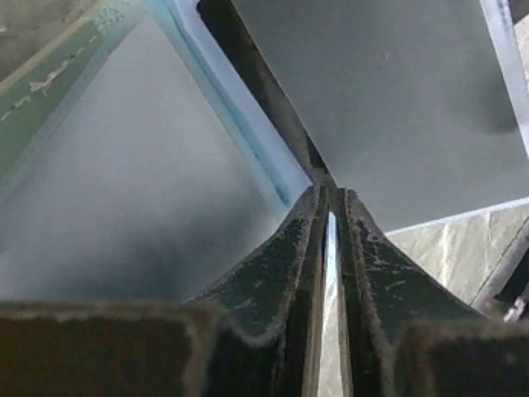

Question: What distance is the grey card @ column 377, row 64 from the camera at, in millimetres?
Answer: 129 mm.

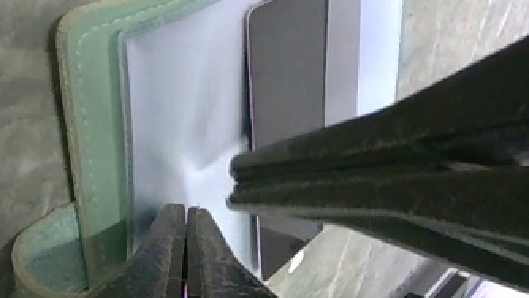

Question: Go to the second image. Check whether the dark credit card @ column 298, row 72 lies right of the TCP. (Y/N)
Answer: Y.

